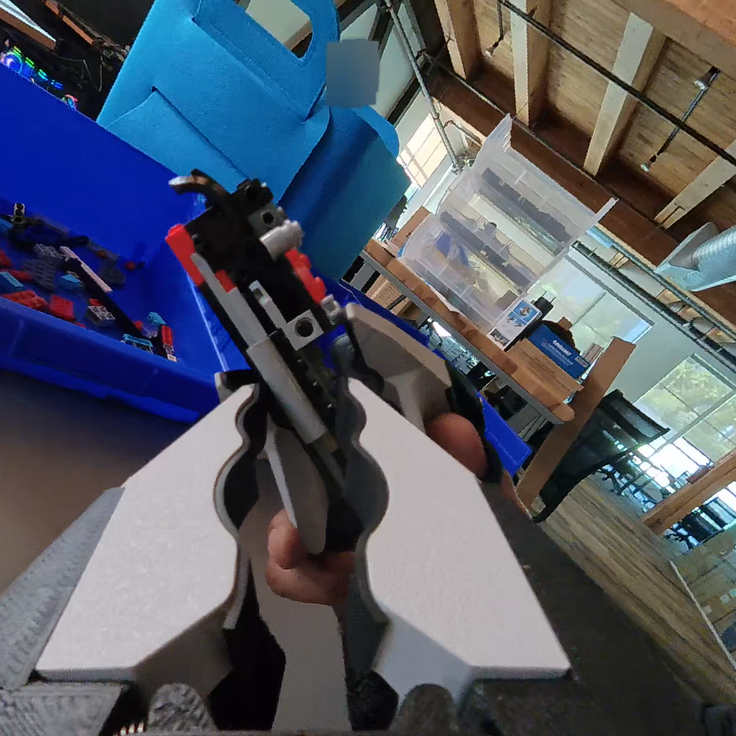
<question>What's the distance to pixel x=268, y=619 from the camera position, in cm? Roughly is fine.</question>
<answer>26 cm.</answer>
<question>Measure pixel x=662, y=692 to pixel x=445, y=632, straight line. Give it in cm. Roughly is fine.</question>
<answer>3 cm.</answer>
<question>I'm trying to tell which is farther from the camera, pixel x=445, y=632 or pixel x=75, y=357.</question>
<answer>Pixel x=75, y=357.</answer>
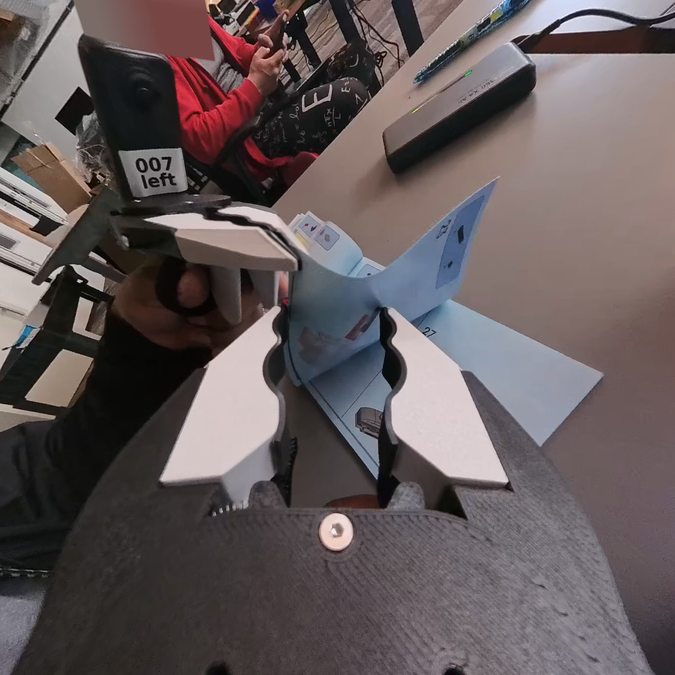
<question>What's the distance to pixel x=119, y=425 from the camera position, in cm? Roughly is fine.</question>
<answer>29 cm.</answer>
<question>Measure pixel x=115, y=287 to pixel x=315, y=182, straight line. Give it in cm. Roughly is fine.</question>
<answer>379 cm.</answer>
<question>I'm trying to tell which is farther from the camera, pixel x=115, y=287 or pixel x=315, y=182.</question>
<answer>Pixel x=115, y=287.</answer>
